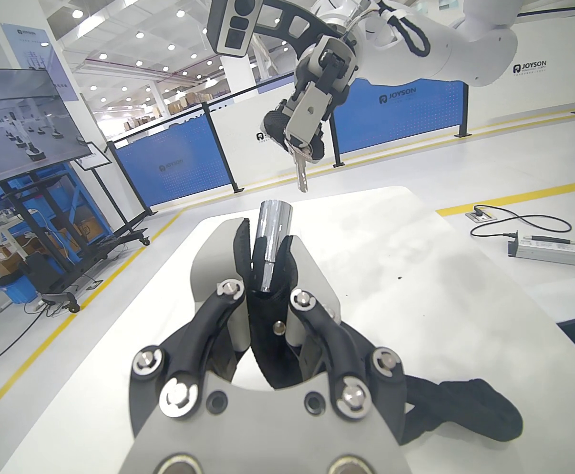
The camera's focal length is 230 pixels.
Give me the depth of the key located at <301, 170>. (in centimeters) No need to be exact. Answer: I'd estimate 18 centimeters.
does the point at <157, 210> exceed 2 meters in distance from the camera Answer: yes
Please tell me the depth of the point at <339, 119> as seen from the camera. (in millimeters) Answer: 2726 millimeters or so.
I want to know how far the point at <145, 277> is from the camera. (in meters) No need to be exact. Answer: About 1.73 meters.
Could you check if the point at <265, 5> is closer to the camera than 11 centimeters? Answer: no
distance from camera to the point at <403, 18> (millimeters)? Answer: About 211 millimeters from the camera.
